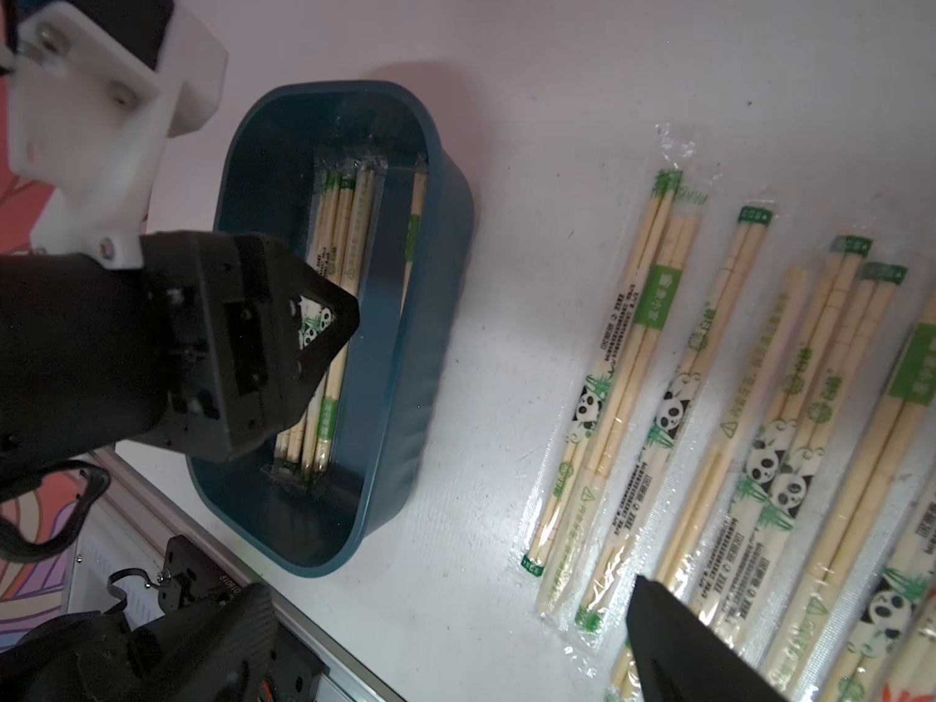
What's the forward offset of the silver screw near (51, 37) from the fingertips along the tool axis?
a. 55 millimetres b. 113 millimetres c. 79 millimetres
c
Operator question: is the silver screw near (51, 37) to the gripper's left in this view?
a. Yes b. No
a
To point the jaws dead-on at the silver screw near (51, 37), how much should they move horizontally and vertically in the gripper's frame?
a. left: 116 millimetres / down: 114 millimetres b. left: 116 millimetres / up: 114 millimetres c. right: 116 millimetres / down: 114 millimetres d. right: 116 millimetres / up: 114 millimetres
b
